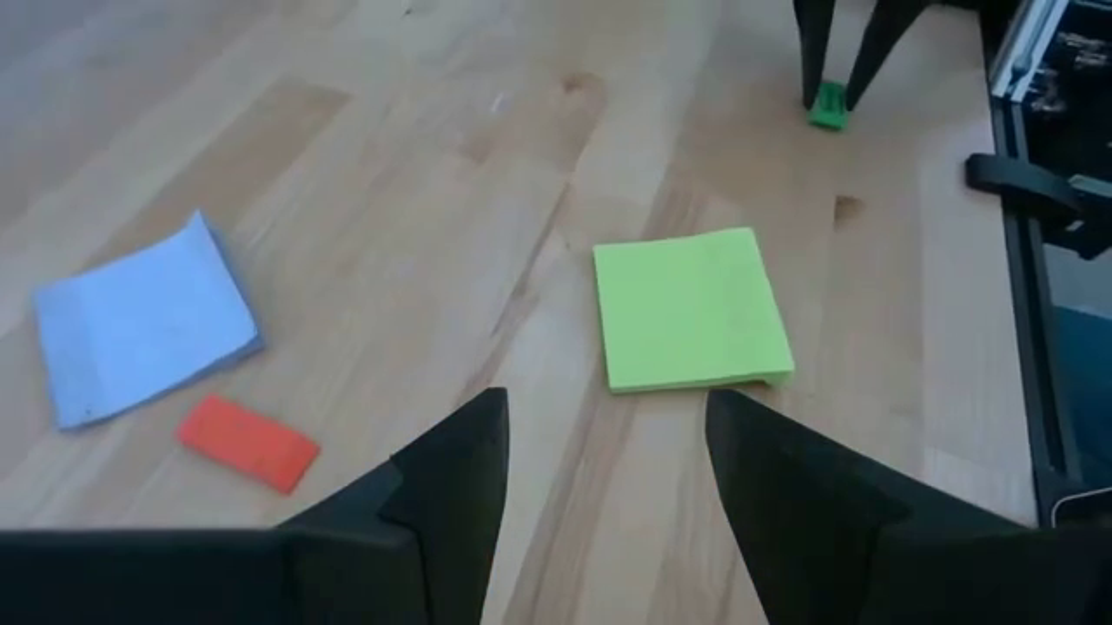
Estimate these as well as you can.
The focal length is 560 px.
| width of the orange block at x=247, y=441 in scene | 22 millimeters |
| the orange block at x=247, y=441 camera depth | 209 millimeters |
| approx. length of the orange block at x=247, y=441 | 51 millimeters |
